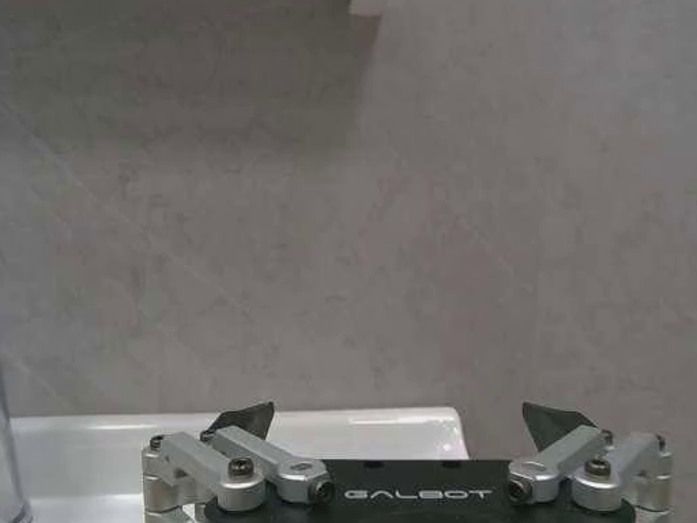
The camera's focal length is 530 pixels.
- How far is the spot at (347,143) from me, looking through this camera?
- 0.489 m
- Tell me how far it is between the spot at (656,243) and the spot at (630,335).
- 0.100 m
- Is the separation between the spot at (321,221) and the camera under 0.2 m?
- no
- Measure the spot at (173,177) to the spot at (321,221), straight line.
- 0.135 m
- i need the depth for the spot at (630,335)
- 0.544 m
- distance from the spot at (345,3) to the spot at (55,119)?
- 0.265 m
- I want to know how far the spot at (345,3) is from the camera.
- 0.472 m
